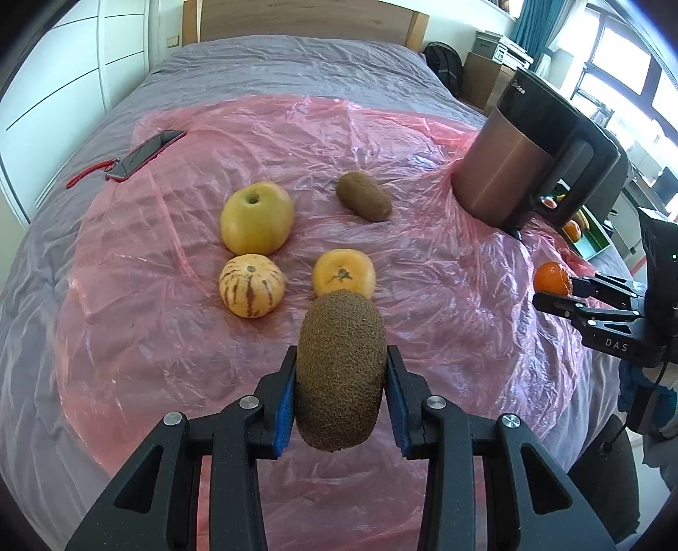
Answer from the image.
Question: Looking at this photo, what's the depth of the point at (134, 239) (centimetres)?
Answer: Maybe 20.5cm.

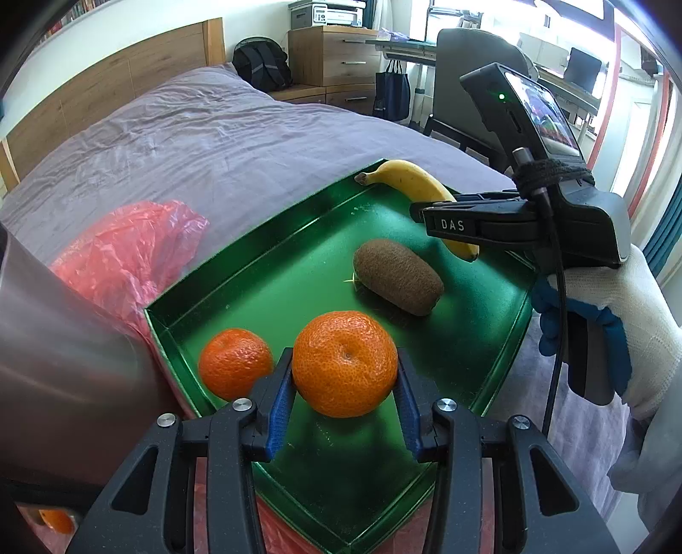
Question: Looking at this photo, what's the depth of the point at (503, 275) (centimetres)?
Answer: Maybe 22.1cm.

